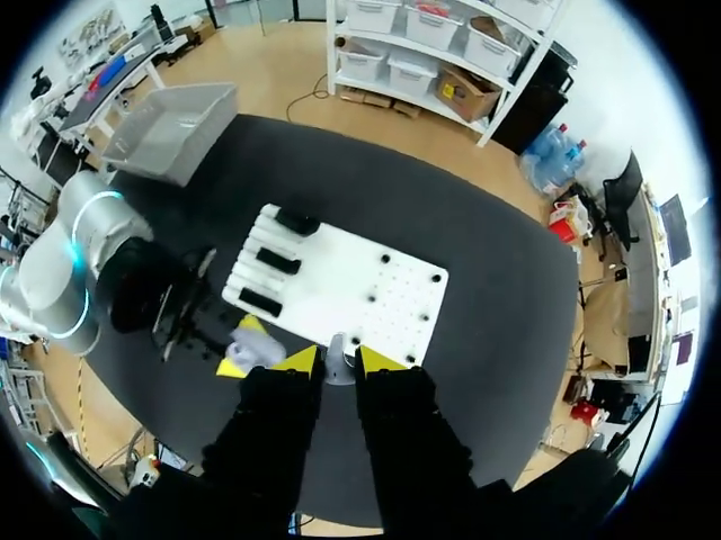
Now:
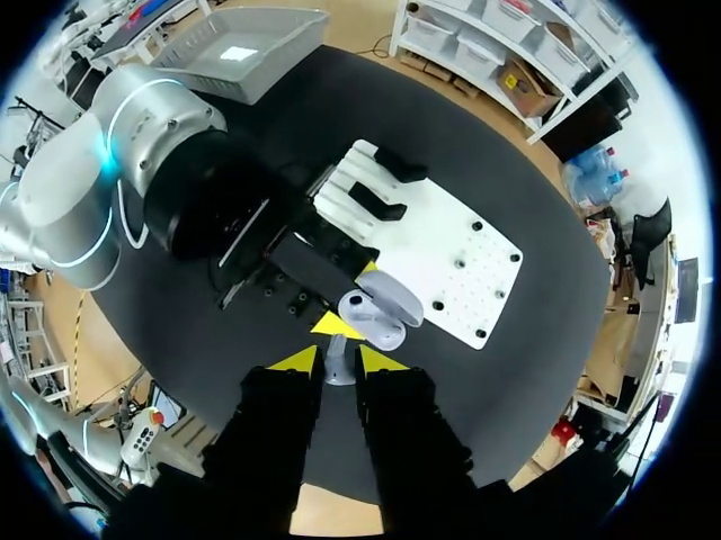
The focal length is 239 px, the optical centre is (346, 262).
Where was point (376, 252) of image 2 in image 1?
[280, 306]
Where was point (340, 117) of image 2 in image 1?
[252, 185]
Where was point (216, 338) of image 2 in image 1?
[183, 389]
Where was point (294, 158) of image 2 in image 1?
[218, 231]
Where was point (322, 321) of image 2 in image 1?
[221, 366]
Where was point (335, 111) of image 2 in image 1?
[247, 181]
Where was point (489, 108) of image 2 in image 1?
[433, 123]
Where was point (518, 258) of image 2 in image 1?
[440, 277]
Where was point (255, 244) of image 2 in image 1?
[171, 316]
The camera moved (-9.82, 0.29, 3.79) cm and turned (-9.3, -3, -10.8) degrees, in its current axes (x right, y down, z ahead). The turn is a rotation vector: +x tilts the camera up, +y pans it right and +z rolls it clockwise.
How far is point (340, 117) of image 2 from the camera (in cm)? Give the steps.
In image 1: (252, 185)
Lens distortion: too large to triangulate
Depth by eye ≈ 30.6 cm
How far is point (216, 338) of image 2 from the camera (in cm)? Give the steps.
In image 1: (183, 389)
Lens distortion: too large to triangulate
Depth by eye ≈ 27.0 cm
